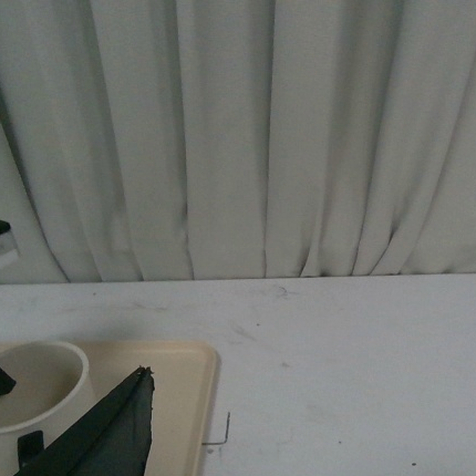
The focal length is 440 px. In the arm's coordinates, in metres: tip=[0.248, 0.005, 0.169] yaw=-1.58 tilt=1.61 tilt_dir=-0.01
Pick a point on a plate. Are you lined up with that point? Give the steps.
Plate: pixel (185, 444)
Where the gripper would land if lowered straight down: below the image
Error right in the image ≈ -0.096 m
Error up in the image ≈ 0.191 m
Image right, in the arm's axes = (cos(yaw), sin(yaw)) = (cos(-1.58), sin(-1.58)) = (-0.009, -1.000)
Image up, in the arm's axes = (-sin(yaw), cos(yaw)) = (1.000, -0.009)
Move = error right × image right + error up × image up = -0.096 × (-0.009, -1.000) + 0.191 × (1.000, -0.009) = (0.192, 0.094) m
New position = tip + move = (0.248, 0.005) + (0.192, 0.094) = (0.440, 0.099) m
Length of the move = √(0.192² + 0.094²) = 0.214 m
Lined up (within 0.02 m)? 0.214 ≥ 0.02, so no
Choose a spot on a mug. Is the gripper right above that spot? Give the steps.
Mug: pixel (26, 400)
Where the gripper would land if lowered straight down: below the image
Error right in the image ≈ -0.237 m
Error up in the image ≈ 0.210 m
Image right, in the arm's axes = (cos(yaw), sin(yaw)) = (cos(-1.58), sin(-1.58)) = (-0.009, -1.000)
Image up, in the arm's axes = (-sin(yaw), cos(yaw)) = (1.000, -0.009)
Move = error right × image right + error up × image up = -0.237 × (-0.009, -1.000) + 0.210 × (1.000, -0.009) = (0.212, 0.235) m
New position = tip + move = (0.248, 0.005) + (0.212, 0.235) = (0.460, 0.240) m
Length of the move = √(0.212² + 0.235²) = 0.316 m
Lined up (within 0.02 m)? 0.316 ≥ 0.02, so no
